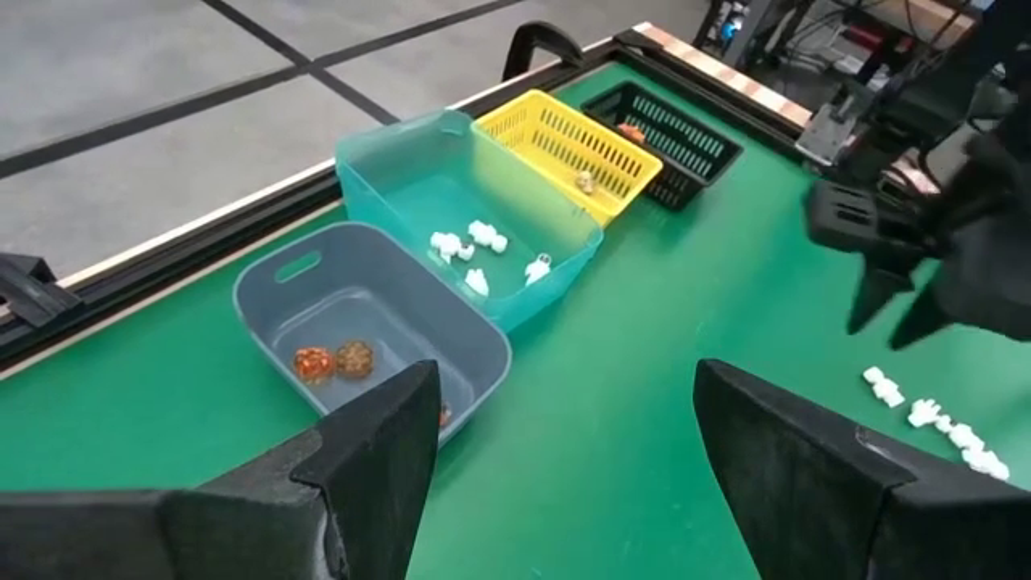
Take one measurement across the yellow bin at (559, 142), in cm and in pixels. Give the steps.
True span: about 15.4 cm
Opposite edges: (515, 100), (634, 195)
Span in pixels = sqrt((634 - 515)^2 + (195 - 100)^2) = 152 px
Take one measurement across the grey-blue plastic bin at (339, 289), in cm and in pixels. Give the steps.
True span: about 11.1 cm
Opposite edges: (309, 399), (423, 266)
Span in pixels = sqrt((423 - 309)^2 + (399 - 266)^2) = 175 px
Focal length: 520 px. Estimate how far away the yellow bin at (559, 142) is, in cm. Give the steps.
Distance = focal length * true span / span in pixels = 520 * 15.4 / 152 = 52.7 cm
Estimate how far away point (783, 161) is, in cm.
70.1
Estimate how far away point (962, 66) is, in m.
0.517
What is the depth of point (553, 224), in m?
0.449
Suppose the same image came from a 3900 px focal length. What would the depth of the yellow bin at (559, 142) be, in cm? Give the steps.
Distance = focal length * true span / span in pixels = 3900 * 15.4 / 152 = 395.1 cm
